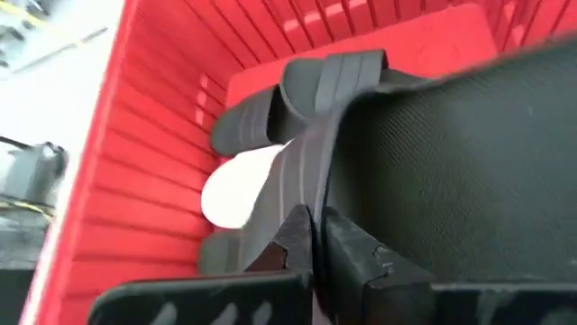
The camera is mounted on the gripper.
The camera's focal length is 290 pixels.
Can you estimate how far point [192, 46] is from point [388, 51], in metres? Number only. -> 0.284
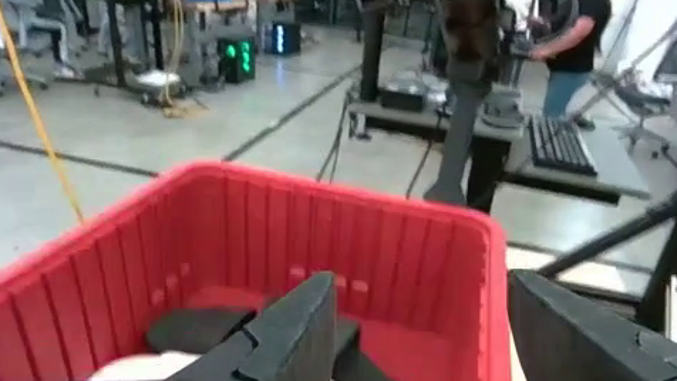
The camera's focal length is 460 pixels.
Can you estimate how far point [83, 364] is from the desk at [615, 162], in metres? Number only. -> 1.319
